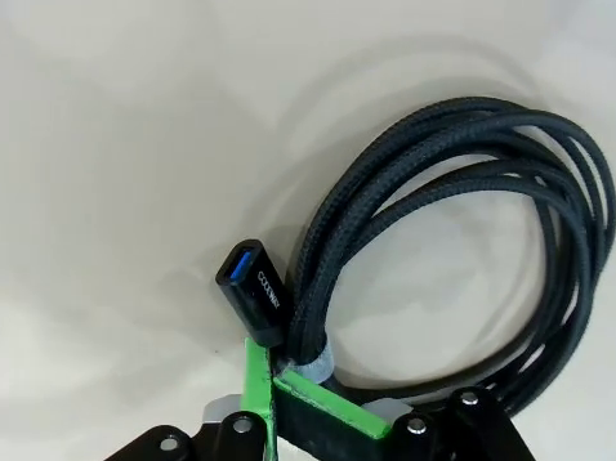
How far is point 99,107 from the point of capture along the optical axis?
109 millimetres

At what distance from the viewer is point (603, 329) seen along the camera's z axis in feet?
0.64

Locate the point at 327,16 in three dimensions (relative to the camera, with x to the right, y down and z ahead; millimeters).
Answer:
(6, -55, 112)

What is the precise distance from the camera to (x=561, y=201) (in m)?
0.14

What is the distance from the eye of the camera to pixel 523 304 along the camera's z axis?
0.17 metres

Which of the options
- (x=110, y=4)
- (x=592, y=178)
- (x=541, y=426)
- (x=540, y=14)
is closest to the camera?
(x=110, y=4)

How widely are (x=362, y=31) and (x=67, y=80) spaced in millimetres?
77

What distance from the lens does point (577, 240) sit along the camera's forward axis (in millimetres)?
148

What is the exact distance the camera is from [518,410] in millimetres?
181

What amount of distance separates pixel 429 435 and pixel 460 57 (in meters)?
0.10

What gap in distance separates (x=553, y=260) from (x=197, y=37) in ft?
0.47

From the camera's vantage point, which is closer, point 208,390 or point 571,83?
point 571,83

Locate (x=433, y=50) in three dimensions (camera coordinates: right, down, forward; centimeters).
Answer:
(3.6, -5.0, 12.2)

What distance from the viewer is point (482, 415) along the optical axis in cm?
10.5

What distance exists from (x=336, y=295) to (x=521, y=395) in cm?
10.1

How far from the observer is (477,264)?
0.16 m

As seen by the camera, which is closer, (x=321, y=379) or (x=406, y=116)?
(x=406, y=116)
